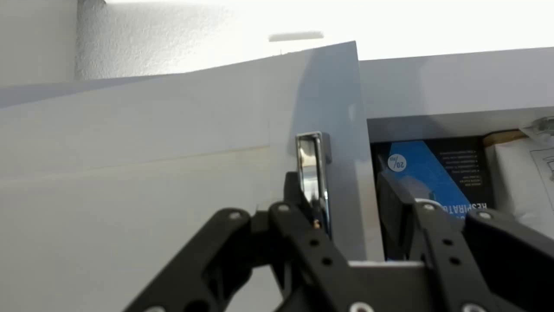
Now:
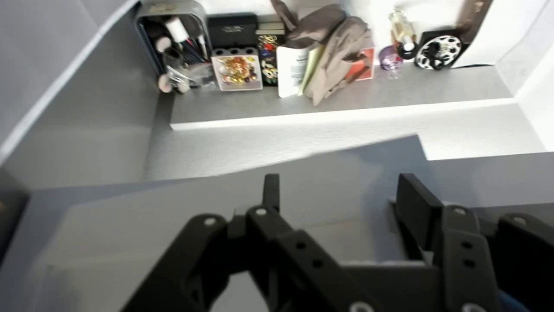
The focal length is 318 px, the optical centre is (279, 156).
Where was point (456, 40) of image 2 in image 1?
out of view
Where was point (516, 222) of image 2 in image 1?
on the gripper
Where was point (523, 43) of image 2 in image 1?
out of view
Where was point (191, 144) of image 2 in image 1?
[129, 21]
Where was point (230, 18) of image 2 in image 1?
out of view
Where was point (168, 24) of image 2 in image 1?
out of view
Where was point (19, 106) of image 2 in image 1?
out of view
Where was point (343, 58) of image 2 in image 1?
out of view
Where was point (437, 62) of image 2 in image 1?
out of view
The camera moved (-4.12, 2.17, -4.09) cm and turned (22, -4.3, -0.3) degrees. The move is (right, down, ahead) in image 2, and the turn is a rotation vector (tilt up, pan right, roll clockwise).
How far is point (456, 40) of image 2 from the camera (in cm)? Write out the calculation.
In image 1: out of view, so can't triangulate
Depth by eye ≈ 75.4 cm
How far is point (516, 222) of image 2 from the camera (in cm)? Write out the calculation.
In image 1: it moves with the camera, so can't triangulate
Depth by eye ≈ 11.3 cm
